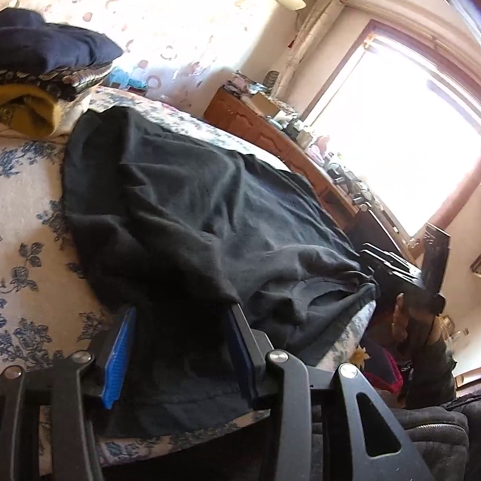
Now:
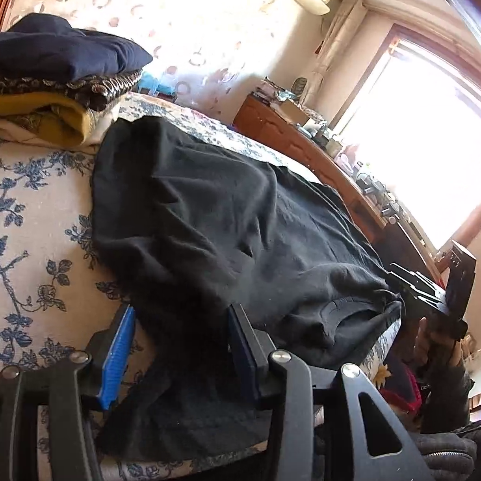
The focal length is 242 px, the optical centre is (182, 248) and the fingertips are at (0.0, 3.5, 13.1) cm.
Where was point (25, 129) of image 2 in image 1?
out of view
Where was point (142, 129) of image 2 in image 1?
[110, 119]
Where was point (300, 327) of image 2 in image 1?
[270, 303]
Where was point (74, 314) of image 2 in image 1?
[46, 294]
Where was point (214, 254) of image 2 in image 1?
[183, 236]
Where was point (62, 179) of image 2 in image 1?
[34, 167]
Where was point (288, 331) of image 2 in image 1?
[258, 307]
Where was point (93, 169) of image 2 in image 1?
[64, 157]
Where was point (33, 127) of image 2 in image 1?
[6, 119]
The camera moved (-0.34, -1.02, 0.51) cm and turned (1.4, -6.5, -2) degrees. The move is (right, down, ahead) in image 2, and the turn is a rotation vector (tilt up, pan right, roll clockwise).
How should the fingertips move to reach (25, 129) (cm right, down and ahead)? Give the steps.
In image 1: out of view, so can't triangulate
Depth ≈ 16.8 cm
Right of the camera ≈ -14.5 cm
Down from the camera ≈ -10.9 cm
Offset = (right, down, depth) − fingertips = (-14.5, -10.9, 16.8) − (0.0, 3.5, 13.1) = (-14.5, -14.4, 3.7) cm
Between the fingers? no
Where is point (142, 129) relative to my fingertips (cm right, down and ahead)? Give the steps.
In image 1: (110, 119)
Lens distortion: too large to triangulate
Depth ≈ 24.2 cm
Right of the camera ≈ -4.4 cm
Down from the camera ≈ -13.1 cm
Offset = (right, down, depth) − fingertips = (-4.4, -13.1, 24.2) − (0.0, 3.5, 13.1) = (-4.4, -16.6, 11.1) cm
Between the fingers? no
